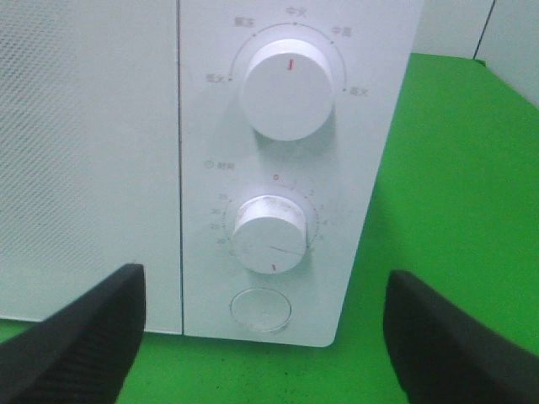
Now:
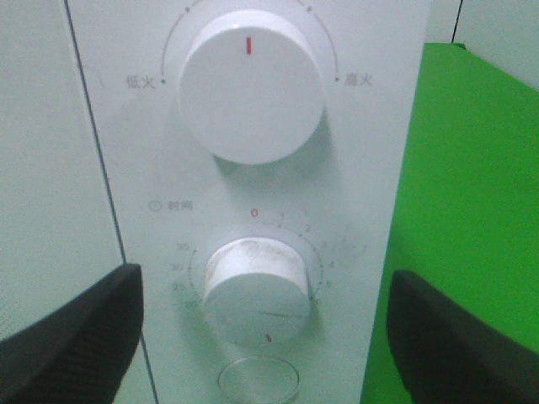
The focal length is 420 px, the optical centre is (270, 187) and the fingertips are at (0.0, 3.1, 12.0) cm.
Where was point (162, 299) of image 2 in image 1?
[201, 234]
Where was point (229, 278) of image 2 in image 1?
[253, 219]
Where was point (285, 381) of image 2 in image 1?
[280, 312]
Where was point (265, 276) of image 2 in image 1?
[278, 220]
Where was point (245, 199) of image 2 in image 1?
[271, 167]
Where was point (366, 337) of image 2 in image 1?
[344, 284]
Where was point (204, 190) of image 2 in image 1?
[244, 157]
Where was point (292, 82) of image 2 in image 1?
[314, 90]
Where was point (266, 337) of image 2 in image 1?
[272, 267]
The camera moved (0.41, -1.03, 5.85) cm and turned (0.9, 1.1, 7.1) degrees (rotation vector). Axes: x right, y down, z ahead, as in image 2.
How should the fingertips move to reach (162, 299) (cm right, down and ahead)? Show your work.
Match in image 1: (201, 234)
Lens distortion: small
Without the rotation = (201, 234) rotated by (-0.9, -1.1, -7.1) degrees = (199, 250)
Shift in y = 250 - 299 = -49 px
Pixels from centre = 250 - 187 = 63 px
Depth = (focal length · move down - pixels from centre · move ahead) / shift = (420 · (-1.03) - 63 · 5.85) / (-49) = (-432.6 - 368.55) / (-49) = -801.15 / (-49) = 16.3 cm
Right of the camera = (x - centre x) · depth / focal length = (162 - 270) · 16.3 / 420 = -4.2 cm
Down from the camera = (y - centre y) · depth / focal length = (299 - 187) · 16.3 / 420 = 4.3 cm
Offset = (right, down, depth) - fingertips = (-4.2, 4.3, 16.3) - (0.0, 3.1, 12.0) = (-4.2, 1.2, 4.3) cm
Is that point where the fingertips would close? no
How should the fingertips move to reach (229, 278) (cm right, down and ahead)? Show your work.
Match in image 1: (253, 219)
Lens distortion: small
Without the rotation = (253, 219) rotated by (-0.9, -1.1, -7.1) degrees = (249, 228)
Shift in y = 228 - 278 = -50 px
Pixels from centre = 228 - 187 = 41 px
Depth = (focal length · move down - pixels from centre · move ahead) / shift = (420 · (-1.03) - 41 · 5.85) / (-50) = (-432.6 - 239.85) / (-50) = -672.45 / (-50) = 13.4 cm
Right of the camera = (x - centre x) · depth / focal length = (229 - 270) · 13.4 / 420 = -1.3 cm
Down from the camera = (y - centre y) · depth / focal length = (278 - 187) · 13.4 / 420 = 2.9 cm
Offset = (right, down, depth) - fingertips = (-1.3, 2.9, 13.4) - (0.0, 3.1, 12.0) = (-1.3, -0.2, 1.4) cm
Is that point where the fingertips would close? maybe
